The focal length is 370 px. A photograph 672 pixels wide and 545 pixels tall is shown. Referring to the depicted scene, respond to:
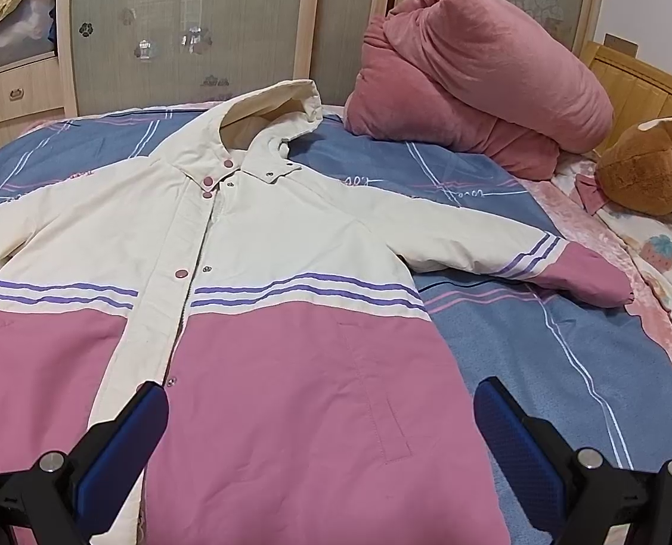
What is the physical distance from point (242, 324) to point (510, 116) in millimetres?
780

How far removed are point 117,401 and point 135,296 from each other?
0.450 feet

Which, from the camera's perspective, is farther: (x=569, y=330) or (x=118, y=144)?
(x=118, y=144)

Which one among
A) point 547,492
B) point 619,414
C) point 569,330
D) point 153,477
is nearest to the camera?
point 547,492

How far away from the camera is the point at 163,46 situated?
2.914ft

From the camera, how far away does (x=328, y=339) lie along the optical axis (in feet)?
1.080

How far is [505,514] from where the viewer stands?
8.57 inches

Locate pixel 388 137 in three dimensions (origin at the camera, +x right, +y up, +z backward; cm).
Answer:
(13.0, 33.0, -84.7)

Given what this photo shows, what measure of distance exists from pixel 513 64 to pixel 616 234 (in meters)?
0.473

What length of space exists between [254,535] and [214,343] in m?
0.174

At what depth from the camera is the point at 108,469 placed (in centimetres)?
6.5

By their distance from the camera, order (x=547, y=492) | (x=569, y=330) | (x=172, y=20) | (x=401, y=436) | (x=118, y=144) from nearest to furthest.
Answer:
(x=547, y=492) → (x=401, y=436) → (x=569, y=330) → (x=118, y=144) → (x=172, y=20)

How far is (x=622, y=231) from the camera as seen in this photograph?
2.256 ft

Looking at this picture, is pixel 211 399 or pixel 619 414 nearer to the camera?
pixel 211 399

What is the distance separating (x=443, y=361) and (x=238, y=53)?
3.519 ft

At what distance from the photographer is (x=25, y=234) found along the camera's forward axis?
36.2 cm

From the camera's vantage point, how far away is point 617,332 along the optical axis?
0.413 meters

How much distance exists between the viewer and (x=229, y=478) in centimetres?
21.8

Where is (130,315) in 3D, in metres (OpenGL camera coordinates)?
(-0.209, -0.043, -0.329)

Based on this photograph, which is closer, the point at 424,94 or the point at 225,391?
the point at 225,391

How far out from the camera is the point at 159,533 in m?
0.176

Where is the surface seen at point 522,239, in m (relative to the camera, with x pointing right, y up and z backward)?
(0.285, 0.051, -0.506)

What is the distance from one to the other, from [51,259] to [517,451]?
49.4cm
